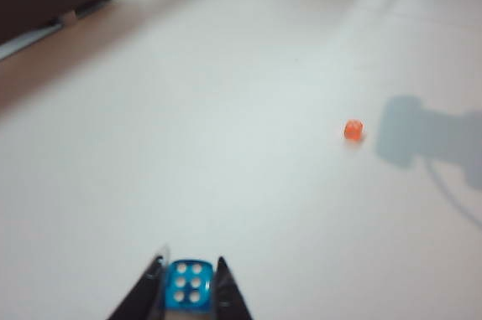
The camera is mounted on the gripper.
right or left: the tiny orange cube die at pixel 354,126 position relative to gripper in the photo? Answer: Right
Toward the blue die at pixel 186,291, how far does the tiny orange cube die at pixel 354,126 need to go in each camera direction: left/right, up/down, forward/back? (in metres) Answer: Left 0.111 meters; down 0.037 meters; back 0.207 meters
